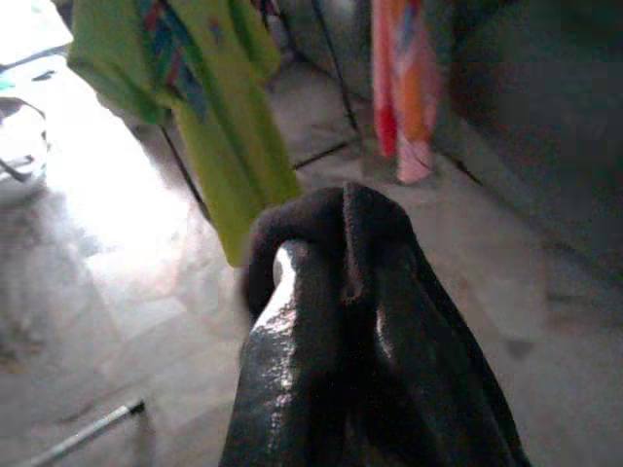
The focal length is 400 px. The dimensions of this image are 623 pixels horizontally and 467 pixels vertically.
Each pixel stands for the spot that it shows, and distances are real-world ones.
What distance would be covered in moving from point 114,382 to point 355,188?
95.8 centimetres

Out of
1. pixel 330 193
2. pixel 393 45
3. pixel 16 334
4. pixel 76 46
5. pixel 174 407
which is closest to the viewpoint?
pixel 330 193

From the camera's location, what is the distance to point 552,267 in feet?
2.857

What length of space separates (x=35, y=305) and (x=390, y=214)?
4.137ft

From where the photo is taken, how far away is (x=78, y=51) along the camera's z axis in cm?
38.6

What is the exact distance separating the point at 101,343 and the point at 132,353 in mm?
95

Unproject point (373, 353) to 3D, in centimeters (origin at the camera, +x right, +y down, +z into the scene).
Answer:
(0.9, 1.8, 6.1)

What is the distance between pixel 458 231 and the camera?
96.5cm

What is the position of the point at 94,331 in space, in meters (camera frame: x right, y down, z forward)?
(-0.544, 0.239, 0.966)

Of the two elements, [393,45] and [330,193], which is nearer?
[330,193]

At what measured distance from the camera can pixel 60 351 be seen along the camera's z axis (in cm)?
94.3

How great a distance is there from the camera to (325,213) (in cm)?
8.8

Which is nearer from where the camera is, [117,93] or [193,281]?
[117,93]

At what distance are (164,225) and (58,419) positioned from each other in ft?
1.837

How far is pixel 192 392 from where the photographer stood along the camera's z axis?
32.43 inches

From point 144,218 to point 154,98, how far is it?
866 mm

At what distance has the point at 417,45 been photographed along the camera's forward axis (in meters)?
0.606

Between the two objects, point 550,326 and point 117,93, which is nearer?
point 117,93

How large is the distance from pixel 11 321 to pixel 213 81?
3.034 feet

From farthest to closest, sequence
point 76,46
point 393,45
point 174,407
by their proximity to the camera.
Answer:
point 174,407 > point 393,45 > point 76,46

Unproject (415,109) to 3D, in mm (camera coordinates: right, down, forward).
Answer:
(158, -199, 634)

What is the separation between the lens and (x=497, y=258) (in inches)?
35.43

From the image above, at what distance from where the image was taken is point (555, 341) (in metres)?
0.798
